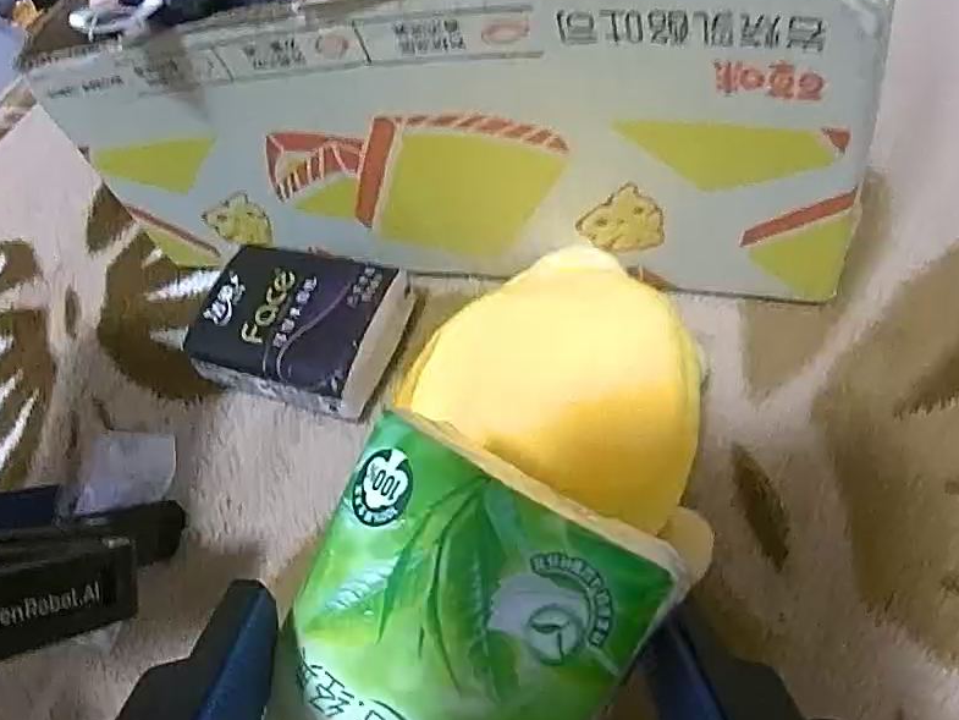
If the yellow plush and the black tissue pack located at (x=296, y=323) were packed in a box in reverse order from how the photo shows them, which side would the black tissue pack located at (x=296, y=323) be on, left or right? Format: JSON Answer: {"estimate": "right"}
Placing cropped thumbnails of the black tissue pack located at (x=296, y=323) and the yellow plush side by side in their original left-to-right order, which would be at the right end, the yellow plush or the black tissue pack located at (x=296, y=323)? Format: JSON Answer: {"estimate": "the yellow plush"}
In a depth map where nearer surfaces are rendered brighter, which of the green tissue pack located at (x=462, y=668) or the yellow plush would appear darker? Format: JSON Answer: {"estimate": "the yellow plush"}
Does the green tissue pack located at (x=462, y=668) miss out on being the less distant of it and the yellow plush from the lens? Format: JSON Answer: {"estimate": "no"}
